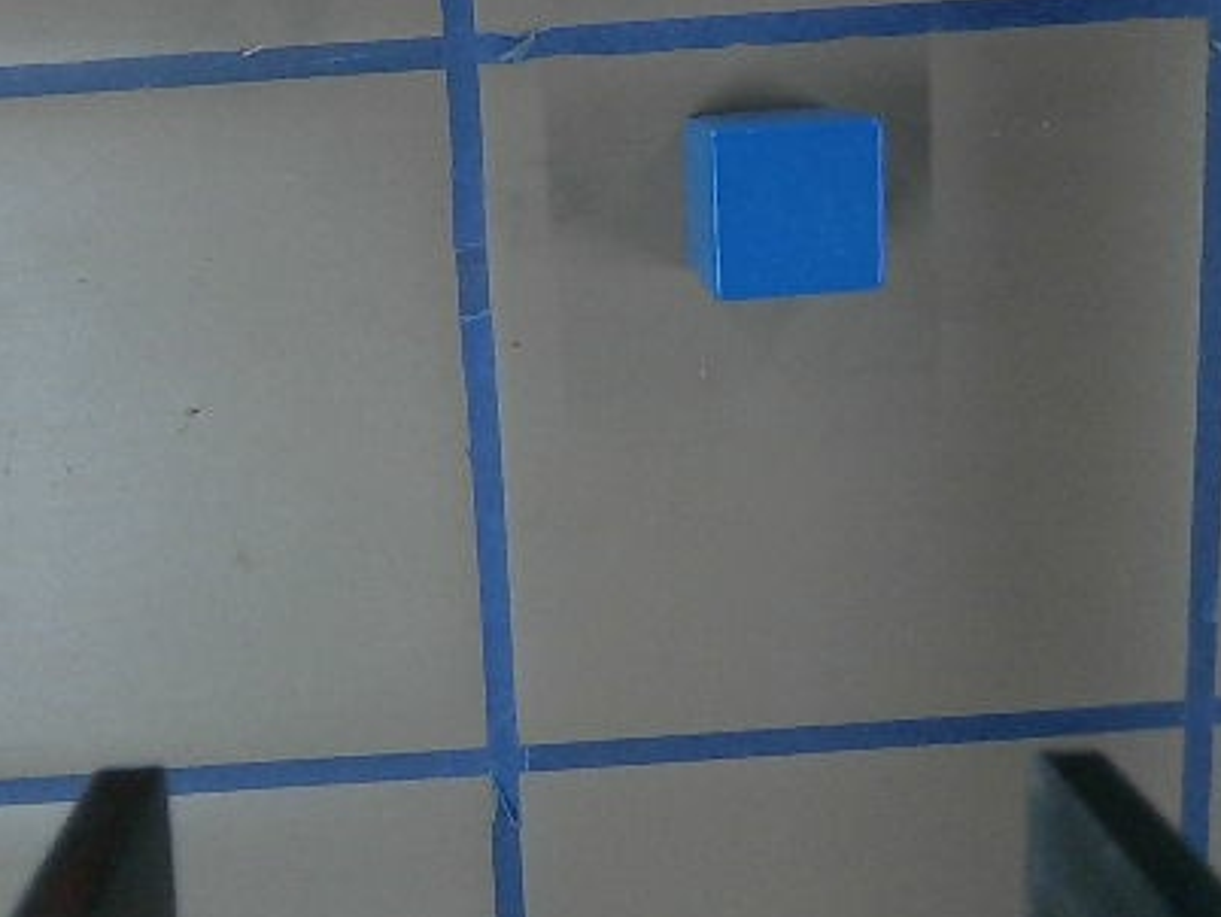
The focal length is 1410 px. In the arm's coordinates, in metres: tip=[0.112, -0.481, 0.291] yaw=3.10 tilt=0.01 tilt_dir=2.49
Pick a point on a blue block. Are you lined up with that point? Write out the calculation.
Blue block: at (788, 183)
Where the gripper would land: (517, 355)
Error right in the picture ~ 0.075 m
Error up in the picture ~ 0.056 m
Picture right, in the arm's axes = (cos(yaw), sin(yaw)) = (cos(3.10), sin(3.10)) = (-0.999, 0.042)
Picture up, in the arm's axes = (-sin(yaw), cos(yaw)) = (-0.042, -0.999)
Move = error right * picture right + error up * picture up = 0.075 * (-0.999, 0.042) + 0.056 * (-0.042, -0.999) = (-0.077, -0.053) m
New position = tip + move = (0.112, -0.481) + (-0.077, -0.053) = (0.035, -0.534) m
Length of the move = sqrt((-0.077)**2 + (-0.053)**2) = 0.093 m
Lined up (within 0.02 m)? 0.093 >= 0.02, so no
